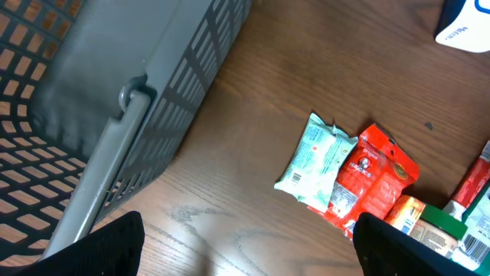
Q1. If a perception system reported the pale green packet located at (325, 146)'s side relative to the gripper in the camera view with left and right swapped by a bug, which side would it report, right or left?
A1. left

Q2. After a horizontal flip of this frame, like a selfie preview, where would the package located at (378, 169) appear: right or left?
A2. left

Q3. Would tapping the package from the left move it closer to the middle of the image?
A3. no

Q4. Suppose the image is cut down the middle and the two halves trade places. Would the pale green packet located at (325, 146) then sit in the right-hand half?
A4. no

